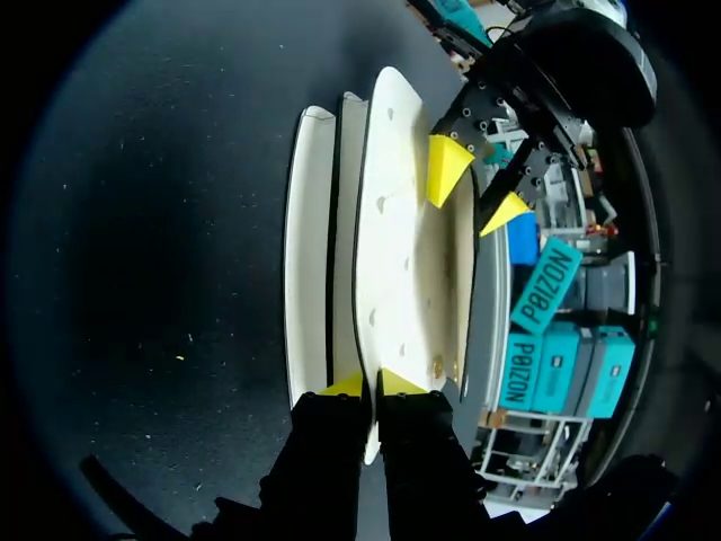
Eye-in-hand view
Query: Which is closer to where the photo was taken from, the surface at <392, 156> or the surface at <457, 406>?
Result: surface at <392, 156>
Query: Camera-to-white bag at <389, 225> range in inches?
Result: 4.2
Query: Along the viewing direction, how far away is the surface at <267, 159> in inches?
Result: 4.1
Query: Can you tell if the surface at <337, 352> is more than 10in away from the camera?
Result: no
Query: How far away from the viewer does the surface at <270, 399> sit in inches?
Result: 4.2
